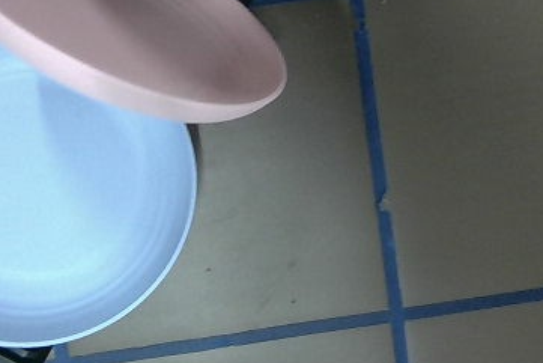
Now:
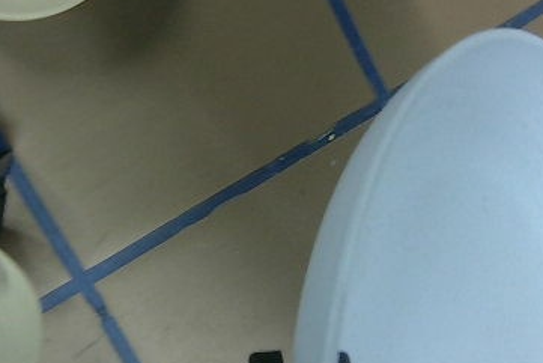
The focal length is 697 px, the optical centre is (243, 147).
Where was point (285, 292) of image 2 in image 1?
[524, 80]
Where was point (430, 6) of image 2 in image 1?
out of view
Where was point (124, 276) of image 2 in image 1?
out of view
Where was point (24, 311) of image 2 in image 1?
out of view
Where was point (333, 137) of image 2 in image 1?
out of view
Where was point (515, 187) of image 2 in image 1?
out of view
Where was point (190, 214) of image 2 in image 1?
out of view
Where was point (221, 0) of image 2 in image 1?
out of view
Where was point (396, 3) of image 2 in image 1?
out of view
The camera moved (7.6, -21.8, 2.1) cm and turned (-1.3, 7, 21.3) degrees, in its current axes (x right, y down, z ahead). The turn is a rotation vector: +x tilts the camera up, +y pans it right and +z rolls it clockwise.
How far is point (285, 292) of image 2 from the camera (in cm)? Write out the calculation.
In image 1: (524, 80)
Lens distortion: small
With the camera's turn undone = (524, 80) rotated by (1.3, -7, -21.3) degrees = (388, -12)
Shift in y = -12 − 292 = -304 px
Pixels from centre = -12 − 147 = -159 px
Depth = (focal length × move down − pixels from centre × move ahead) / shift = (697 × (-21.8) − (-159) × 2.1) / (-304) = (-15194.6 − (-333.9)) / (-304) = -14860.7 / (-304) = 48.9 cm
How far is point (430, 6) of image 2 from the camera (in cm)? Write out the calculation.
In image 1: out of view, so can't triangulate
Depth by eye ≈ 49.5 cm
